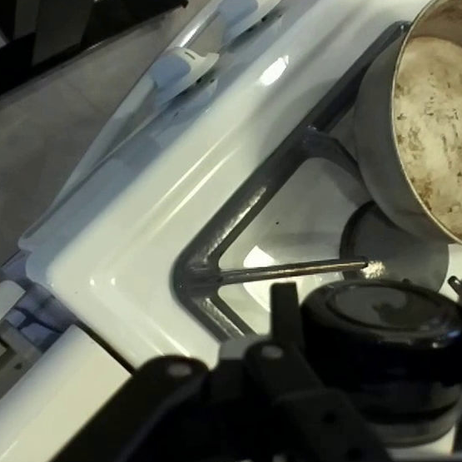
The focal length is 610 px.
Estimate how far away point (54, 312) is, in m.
0.360
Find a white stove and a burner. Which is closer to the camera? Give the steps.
White stove: at (180, 151), depth ≈ 35.7 cm
Burner: at (409, 259), depth ≈ 41.4 cm
Compare the depths: 35.7 < 41.4
Closer: white stove
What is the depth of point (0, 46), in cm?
117.0
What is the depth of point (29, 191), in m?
1.180
